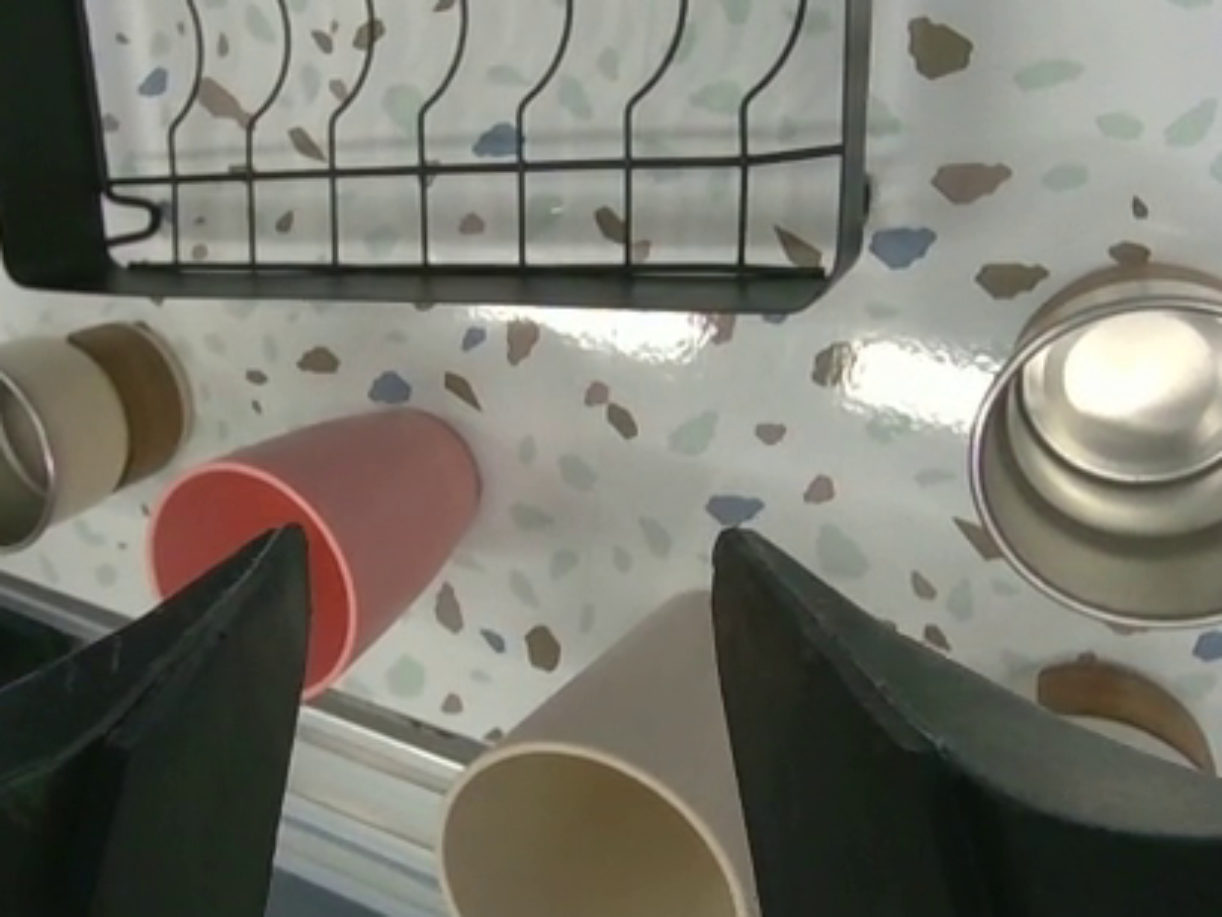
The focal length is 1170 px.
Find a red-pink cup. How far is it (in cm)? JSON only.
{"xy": [381, 488], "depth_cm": 36.5}
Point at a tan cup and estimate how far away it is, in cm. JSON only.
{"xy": [591, 850], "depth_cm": 35.6}
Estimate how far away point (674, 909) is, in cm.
33.6
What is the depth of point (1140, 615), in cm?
26.9
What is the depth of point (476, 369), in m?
0.420
